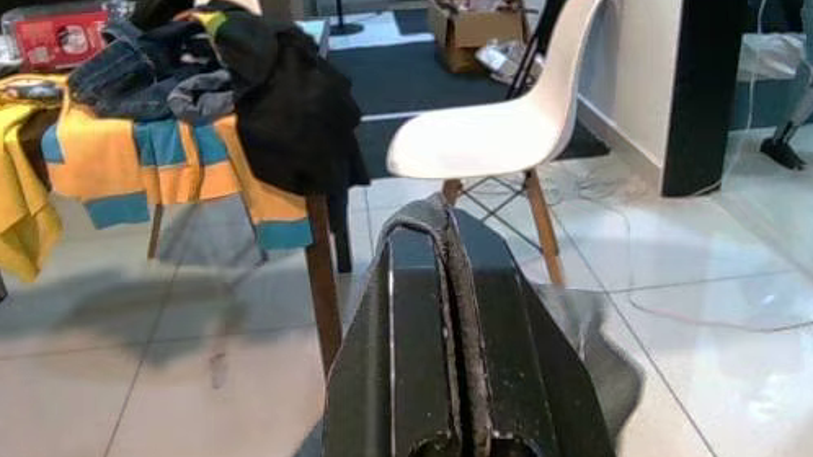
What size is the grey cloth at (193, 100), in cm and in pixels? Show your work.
Real size ≈ 9.2 cm
Edges: (168, 106), (232, 92)
Size in the image = sqrt((232 - 168)^2 + (106 - 92)^2) = 66 px
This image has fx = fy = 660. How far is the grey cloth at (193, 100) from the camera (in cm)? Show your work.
Distance = focal length * real size / size in the image = 660 * 9.2 / 66 = 92.0 cm
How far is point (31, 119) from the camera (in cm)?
100.1
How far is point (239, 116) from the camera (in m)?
0.96
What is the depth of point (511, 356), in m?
0.07
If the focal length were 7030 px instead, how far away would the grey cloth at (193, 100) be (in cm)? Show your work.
Distance = focal length * real size / size in the image = 7030 * 9.2 / 66 = 979.9 cm
